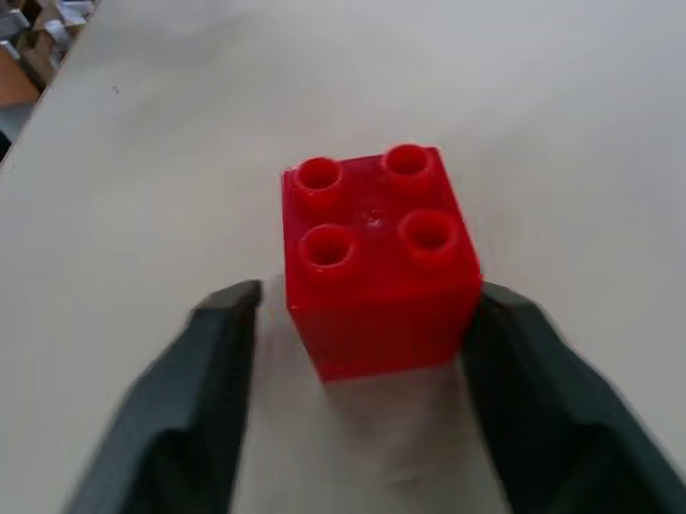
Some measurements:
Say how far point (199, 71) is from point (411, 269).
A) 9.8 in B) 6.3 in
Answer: B) 6.3 in
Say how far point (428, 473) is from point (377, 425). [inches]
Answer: 0.6 in
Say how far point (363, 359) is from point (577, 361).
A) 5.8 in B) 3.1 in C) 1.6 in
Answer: C) 1.6 in
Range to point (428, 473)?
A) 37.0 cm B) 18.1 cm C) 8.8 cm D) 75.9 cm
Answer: C) 8.8 cm
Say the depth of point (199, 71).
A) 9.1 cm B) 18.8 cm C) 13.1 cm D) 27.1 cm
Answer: B) 18.8 cm
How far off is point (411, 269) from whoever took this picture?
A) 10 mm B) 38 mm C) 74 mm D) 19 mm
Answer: C) 74 mm
